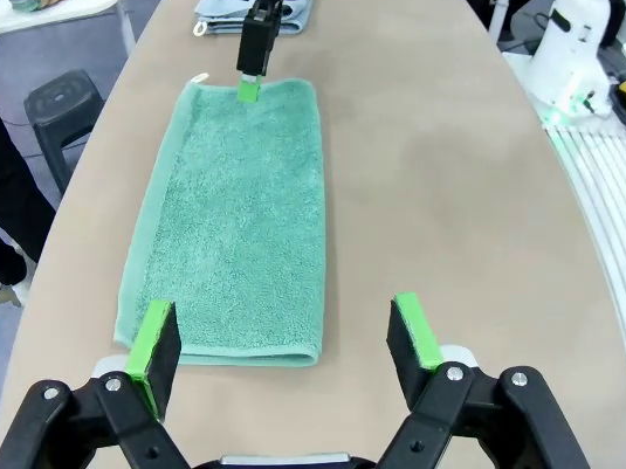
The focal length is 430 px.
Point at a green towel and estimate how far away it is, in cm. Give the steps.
Location: (228, 243)
Endpoints: (138, 218), (324, 224)
Size in the image = √((324 - 138)² + (224 - 218)²) = 186 px
Real size ≈ 18.4 cm
Depth = focal length · real size / size in the image = 430 · 18.4 / 186 = 42.5 cm
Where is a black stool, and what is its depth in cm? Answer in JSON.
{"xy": [62, 109], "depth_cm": 128.6}
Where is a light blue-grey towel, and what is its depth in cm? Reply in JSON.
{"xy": [222, 13], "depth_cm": 64.1}
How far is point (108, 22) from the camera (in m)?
2.54
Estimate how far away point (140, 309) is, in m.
0.35
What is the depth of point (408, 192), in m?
0.43
